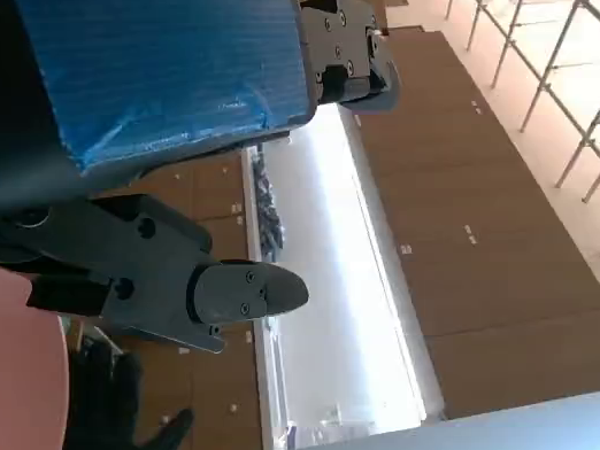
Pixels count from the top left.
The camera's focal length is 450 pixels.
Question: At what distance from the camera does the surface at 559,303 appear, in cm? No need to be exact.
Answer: 194 centimeters

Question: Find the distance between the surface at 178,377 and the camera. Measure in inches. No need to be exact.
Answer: 75 inches

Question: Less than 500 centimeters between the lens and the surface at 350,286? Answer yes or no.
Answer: yes

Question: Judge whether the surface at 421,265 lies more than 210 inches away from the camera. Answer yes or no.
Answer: no

